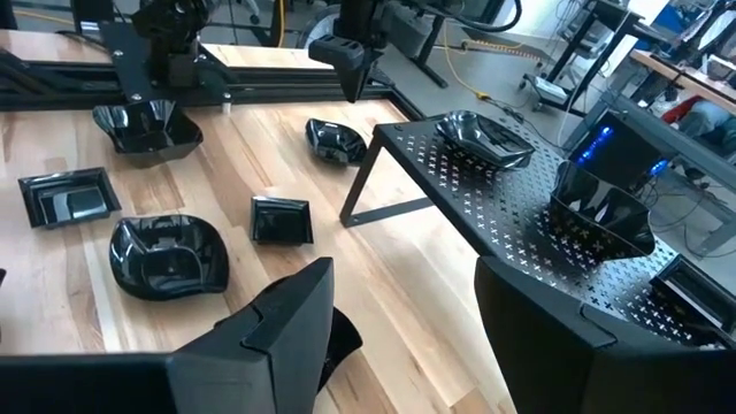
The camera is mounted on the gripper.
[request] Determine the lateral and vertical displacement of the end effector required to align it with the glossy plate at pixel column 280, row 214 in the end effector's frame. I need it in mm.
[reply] Left: 113 mm and down: 92 mm.
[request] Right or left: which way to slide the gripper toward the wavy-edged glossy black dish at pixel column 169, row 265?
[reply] Left.
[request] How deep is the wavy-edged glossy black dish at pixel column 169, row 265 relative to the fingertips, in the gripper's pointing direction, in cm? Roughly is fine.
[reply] 19 cm.
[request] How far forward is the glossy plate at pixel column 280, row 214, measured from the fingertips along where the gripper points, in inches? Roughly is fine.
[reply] 11 in.
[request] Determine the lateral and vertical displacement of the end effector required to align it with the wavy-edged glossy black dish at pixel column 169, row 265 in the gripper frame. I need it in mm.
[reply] Left: 190 mm and down: 105 mm.
